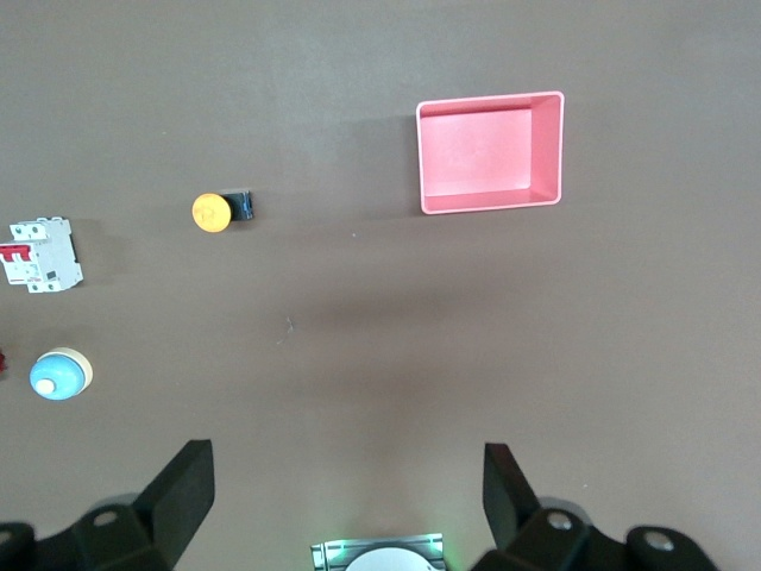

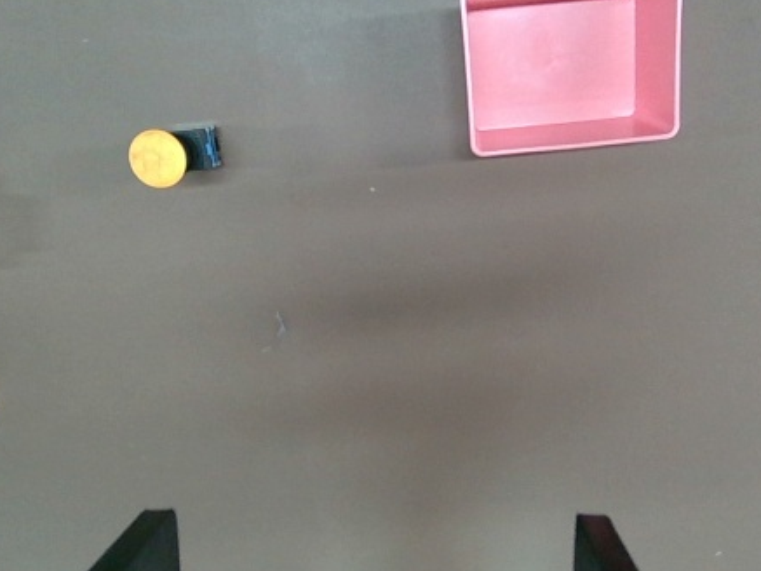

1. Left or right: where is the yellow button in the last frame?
left
